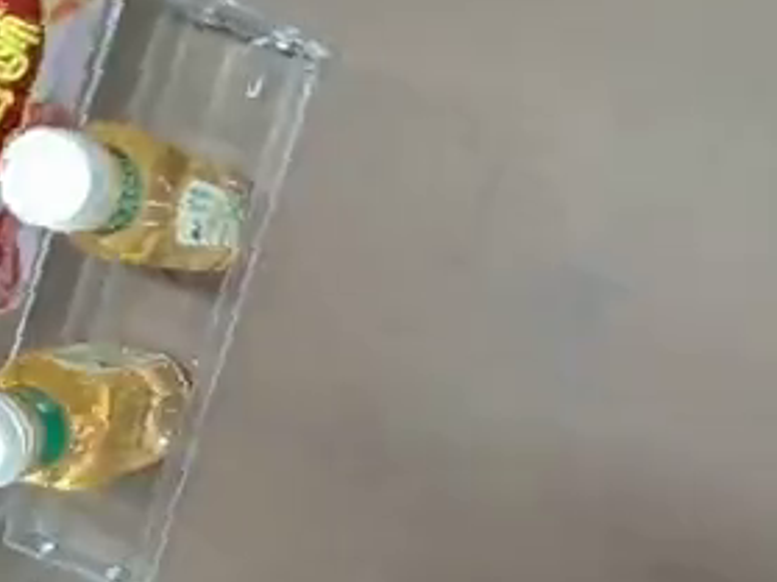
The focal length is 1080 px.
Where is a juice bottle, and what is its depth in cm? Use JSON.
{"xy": [84, 413], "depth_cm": 49.3}
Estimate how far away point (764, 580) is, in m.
0.575
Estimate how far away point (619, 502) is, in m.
0.577
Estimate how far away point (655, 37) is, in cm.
54.6
